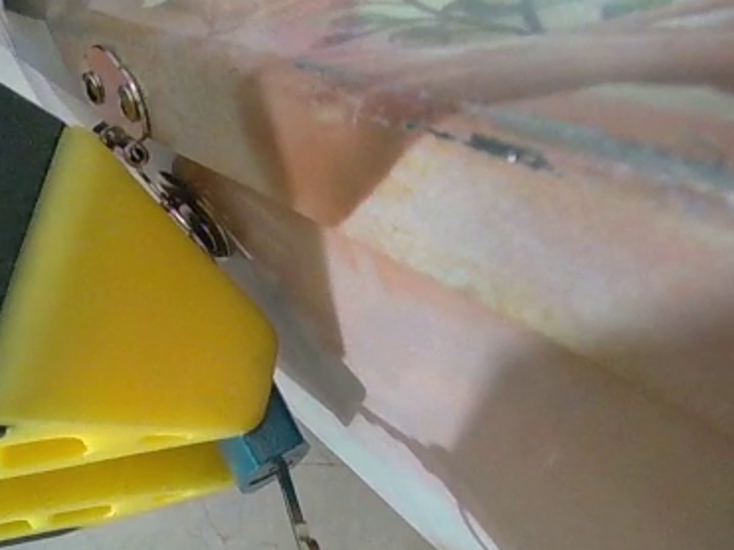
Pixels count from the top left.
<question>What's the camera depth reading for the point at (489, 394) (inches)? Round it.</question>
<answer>3 inches</answer>
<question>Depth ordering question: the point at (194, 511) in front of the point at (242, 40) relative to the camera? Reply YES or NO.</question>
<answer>NO</answer>
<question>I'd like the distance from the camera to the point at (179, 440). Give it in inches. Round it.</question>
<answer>4 inches</answer>
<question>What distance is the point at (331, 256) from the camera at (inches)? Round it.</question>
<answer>3 inches</answer>
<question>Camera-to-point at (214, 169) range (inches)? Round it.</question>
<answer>4 inches</answer>
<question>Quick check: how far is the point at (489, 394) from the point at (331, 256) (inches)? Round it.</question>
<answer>1 inch</answer>
